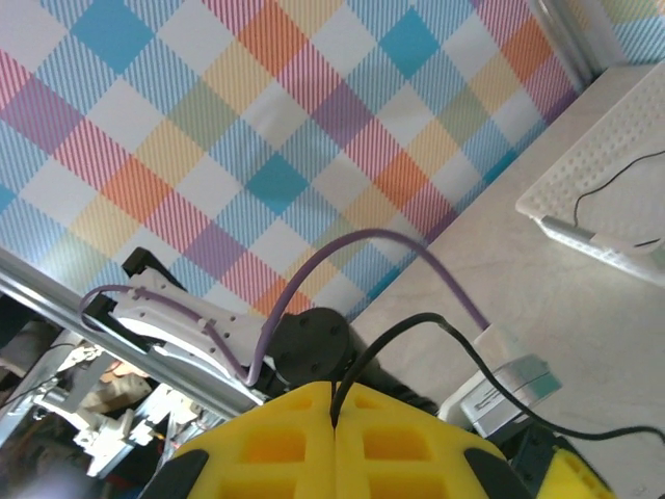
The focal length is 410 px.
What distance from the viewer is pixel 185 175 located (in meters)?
0.718

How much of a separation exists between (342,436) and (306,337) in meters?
0.204

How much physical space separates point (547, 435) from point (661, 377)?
0.702ft

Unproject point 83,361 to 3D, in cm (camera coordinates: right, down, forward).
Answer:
(-52.1, 23.5, 86.5)

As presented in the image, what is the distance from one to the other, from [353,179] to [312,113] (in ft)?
0.478

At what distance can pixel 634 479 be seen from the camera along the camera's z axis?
0.362 m

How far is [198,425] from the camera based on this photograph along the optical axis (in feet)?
3.320

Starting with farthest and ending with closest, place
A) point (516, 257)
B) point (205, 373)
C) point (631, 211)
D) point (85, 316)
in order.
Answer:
point (205, 373) → point (516, 257) → point (631, 211) → point (85, 316)

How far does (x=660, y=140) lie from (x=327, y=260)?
56.6 cm

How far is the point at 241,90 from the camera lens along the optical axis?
693 millimetres

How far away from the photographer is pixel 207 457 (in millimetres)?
62

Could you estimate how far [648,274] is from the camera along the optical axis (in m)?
0.439

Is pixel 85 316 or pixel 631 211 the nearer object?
pixel 85 316

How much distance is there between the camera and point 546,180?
0.573m

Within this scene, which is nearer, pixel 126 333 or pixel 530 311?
pixel 126 333

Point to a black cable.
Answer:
(410, 318)

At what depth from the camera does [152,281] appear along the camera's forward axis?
42.9cm

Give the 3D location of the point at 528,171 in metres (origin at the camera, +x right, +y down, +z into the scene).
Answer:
(0.367, -0.146, 0.742)
